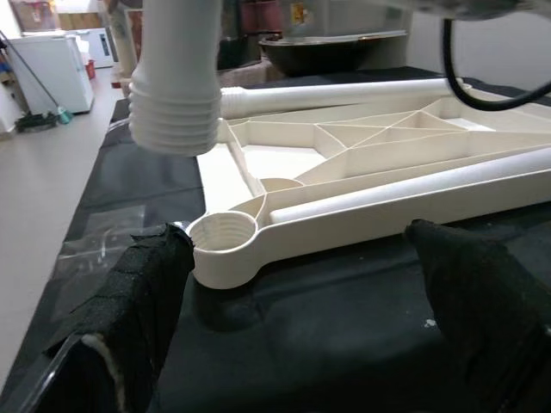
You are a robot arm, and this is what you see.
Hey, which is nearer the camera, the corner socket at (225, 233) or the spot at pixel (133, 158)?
The corner socket at (225, 233) is closest.
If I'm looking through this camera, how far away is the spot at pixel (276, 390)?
18.6 cm or so.
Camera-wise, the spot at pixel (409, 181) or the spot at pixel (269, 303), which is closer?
Going with the spot at pixel (269, 303).
